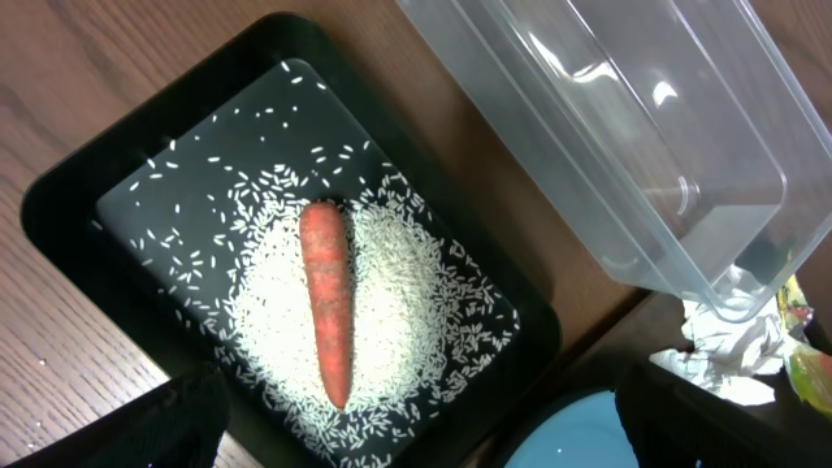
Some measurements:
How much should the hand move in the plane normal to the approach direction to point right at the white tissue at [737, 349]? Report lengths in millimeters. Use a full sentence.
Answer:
In the gripper's own frame, pointing the fingers straight at the white tissue at [737, 349] calls for a shift of 256 mm right and 158 mm down.
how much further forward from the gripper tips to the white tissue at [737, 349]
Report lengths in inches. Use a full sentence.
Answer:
Moving straight along its axis, the tool tip reaches the level of the white tissue at [737, 349] after 7.5 in.
